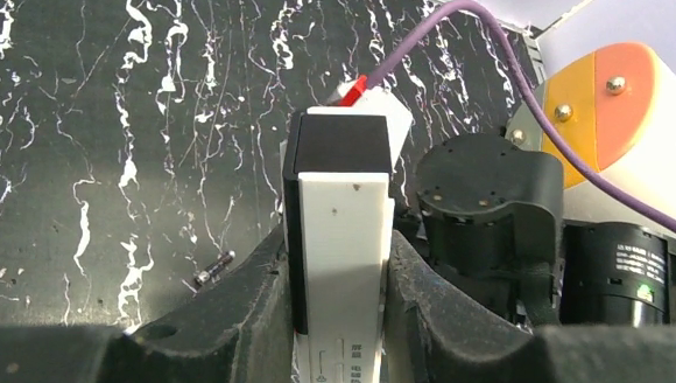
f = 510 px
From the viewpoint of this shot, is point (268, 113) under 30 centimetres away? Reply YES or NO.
NO
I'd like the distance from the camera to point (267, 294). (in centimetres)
About 9.4 centimetres
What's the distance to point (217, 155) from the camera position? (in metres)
About 0.520 metres
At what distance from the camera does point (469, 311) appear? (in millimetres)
About 86 millimetres
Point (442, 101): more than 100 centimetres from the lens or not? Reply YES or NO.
NO
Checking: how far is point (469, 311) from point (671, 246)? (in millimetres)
About 243 millimetres
